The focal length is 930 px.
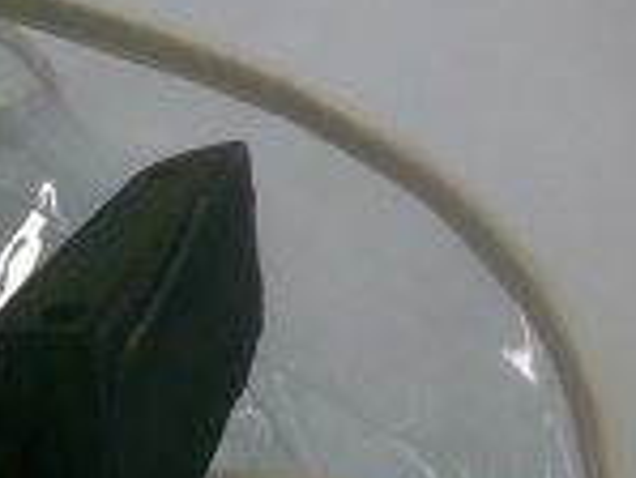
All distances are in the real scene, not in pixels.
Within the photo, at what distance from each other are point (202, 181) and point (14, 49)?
29.5 centimetres

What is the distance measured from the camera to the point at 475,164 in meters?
0.397

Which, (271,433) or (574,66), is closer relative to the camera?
(271,433)

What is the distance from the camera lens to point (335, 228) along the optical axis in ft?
1.202

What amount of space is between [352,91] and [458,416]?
142 mm

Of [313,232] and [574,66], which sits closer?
[313,232]

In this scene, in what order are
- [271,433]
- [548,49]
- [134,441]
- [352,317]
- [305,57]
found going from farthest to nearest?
[548,49]
[305,57]
[352,317]
[271,433]
[134,441]

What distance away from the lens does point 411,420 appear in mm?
342

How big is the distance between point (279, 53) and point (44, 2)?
25.0cm

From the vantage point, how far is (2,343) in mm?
68

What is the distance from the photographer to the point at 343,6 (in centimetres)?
41.2

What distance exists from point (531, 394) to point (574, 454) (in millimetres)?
27

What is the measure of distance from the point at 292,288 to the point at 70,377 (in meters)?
0.285

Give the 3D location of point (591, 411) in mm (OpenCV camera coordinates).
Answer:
(37, 24, 125)

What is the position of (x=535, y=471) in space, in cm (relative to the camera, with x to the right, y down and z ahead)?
(8.2, 8.7, 34.6)

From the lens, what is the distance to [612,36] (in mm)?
453

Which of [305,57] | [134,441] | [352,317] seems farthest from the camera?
[305,57]

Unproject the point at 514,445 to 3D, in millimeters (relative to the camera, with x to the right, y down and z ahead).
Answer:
(74, 77, 348)

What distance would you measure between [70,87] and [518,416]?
0.684ft

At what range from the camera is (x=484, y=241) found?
136 mm

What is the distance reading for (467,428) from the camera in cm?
34.6

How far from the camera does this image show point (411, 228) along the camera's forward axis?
1.228 feet

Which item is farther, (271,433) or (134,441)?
(271,433)
